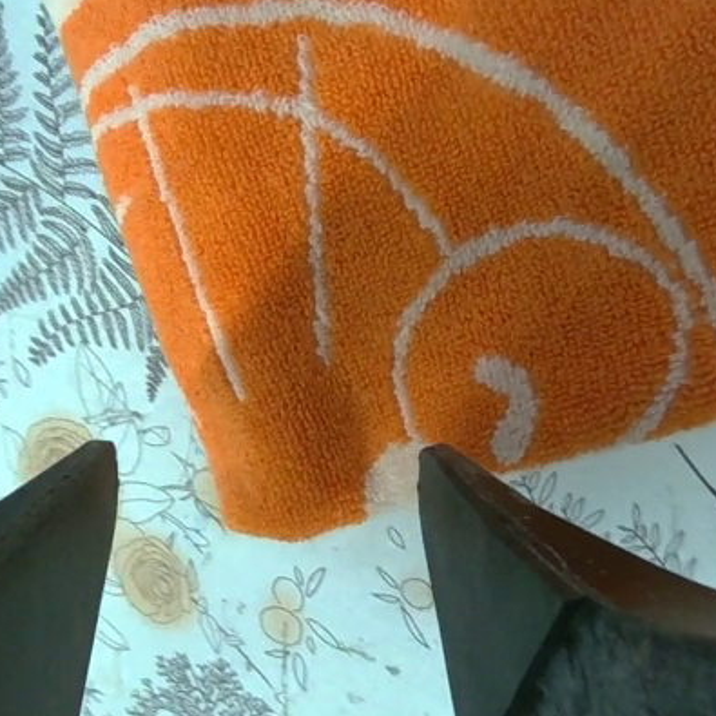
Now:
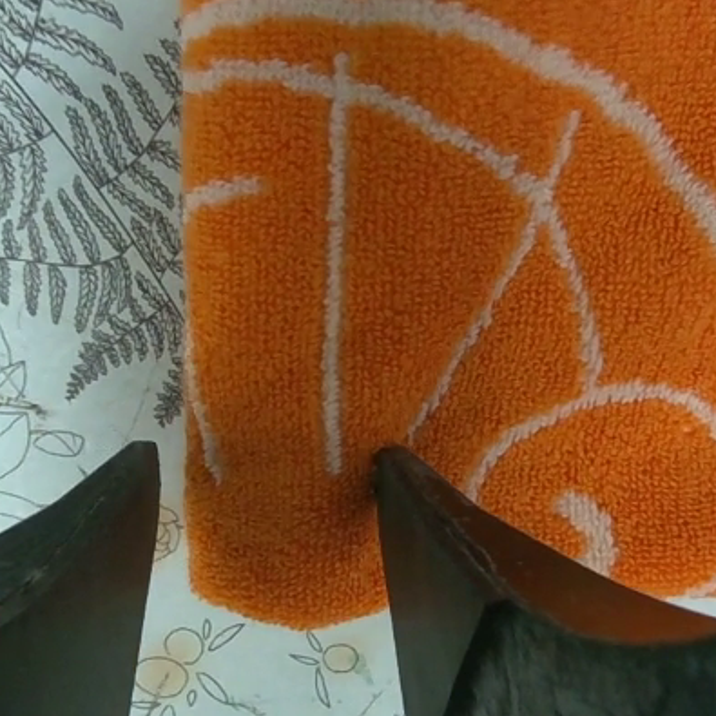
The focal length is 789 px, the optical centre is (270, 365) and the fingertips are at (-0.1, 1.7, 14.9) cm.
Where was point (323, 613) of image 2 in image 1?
[291, 521]
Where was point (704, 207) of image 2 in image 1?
[456, 48]
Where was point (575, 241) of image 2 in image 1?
[361, 131]
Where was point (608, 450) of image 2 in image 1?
[502, 305]
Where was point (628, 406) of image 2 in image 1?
[498, 256]
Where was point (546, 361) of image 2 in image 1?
[393, 242]
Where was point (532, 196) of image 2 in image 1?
[294, 113]
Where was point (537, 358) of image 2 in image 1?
[383, 242]
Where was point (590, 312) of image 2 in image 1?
[402, 184]
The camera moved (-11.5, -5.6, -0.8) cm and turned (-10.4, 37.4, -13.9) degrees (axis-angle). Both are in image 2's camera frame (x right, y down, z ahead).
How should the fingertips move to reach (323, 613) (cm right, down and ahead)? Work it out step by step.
Match in image 1: (291, 521)
Lens distortion: small
Corrected for the turn = (291, 521) rotated by (10.4, -37.4, 13.9) degrees = (-322, 318)
Shift in x = -322 - 323 = -645 px
Pixels from centre = -322 - 270 = -592 px
Depth = (focal length * move right - pixels from centre * move ahead) / shift = (789 * (-11.5) - (-592) * (-0.8)) / (-645) = (-9073.5 - 473.6) / (-645) = -9547.1 / (-645) = 14.8 cm
Right of the camera = (x - centre x) * depth / focal length = (323 - 270) * 14.8 / 789 = 1.0 cm
Down from the camera = (y - centre y) * depth / focal length = (613 - 365) * 14.8 / 789 = 4.7 cm
Offset = (right, down, depth) - fingertips = (1.0, 4.7, 14.8) - (-0.1, 1.7, 14.9) = (1.1, 3.0, -0.1) cm
Would the fingertips close on that exact spot? maybe
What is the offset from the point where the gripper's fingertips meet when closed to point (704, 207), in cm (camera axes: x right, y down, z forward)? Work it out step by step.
Match in image 1: (456, 48)
Lens distortion: small
Corrected for the turn = (456, 48) rotated by (10.4, -37.4, 13.9) degrees = (18, -156)
Shift in x = 18 - 704 = -686 px
Pixels from centre = 18 - 270 = -252 px
Depth = (focal length * move right - pixels from centre * move ahead) / shift = (789 * (-11.5) - (-252) * (-0.8)) / (-686) = (-9073.5 - 201.6) / (-686) = -9275.1 / (-686) = 13.5 cm
Right of the camera = (x - centre x) * depth / focal length = (704 - 270) * 13.5 / 789 = 7.4 cm
Down from the camera = (y - centre y) * depth / focal length = (207 - 365) * 13.5 / 789 = -2.7 cm
Offset = (right, down, depth) - fingertips = (7.4, -2.7, 13.5) - (-0.1, 1.7, 14.9) = (7.5, -4.4, -1.4) cm
Would the fingertips close on that exact spot? no
